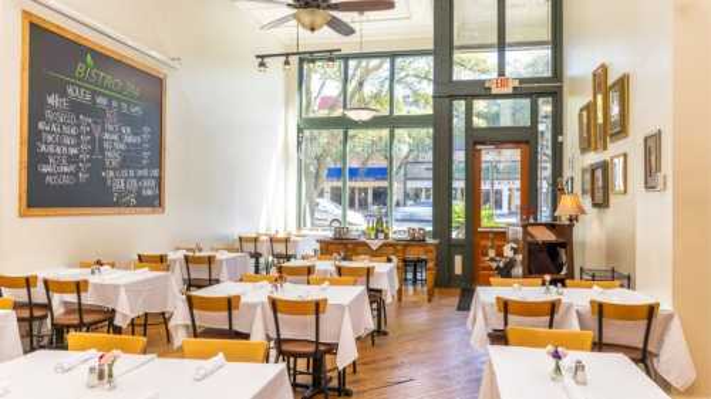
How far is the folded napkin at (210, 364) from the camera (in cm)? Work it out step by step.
Edge pixels: (193, 377), (225, 358)
Real span ~ 16.0 cm
Span in the image = sqrt((225 - 193)**2 + (377 - 358)**2) = 37 px
Focal length ~ 520 px
Depth = focal length * real span / span in the image = 520 * 16.0 / 37 = 224.9 cm
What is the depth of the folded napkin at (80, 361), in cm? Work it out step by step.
Edge pixels: (55, 371), (95, 350)
Real span ~ 19.4 cm
Span in the image = sqrt((95 - 55)**2 + (371 - 350)**2) = 45 px
Depth = focal length * real span / span in the image = 520 * 19.4 / 45 = 224.2 cm
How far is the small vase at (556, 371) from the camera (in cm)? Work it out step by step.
Edge pixels: (557, 358), (556, 381)
Real span ~ 9.3 cm
Span in the image = sqrt((557 - 556)**2 + (381 - 358)**2) = 23 px
Depth = focal length * real span / span in the image = 520 * 9.3 / 23 = 210.3 cm
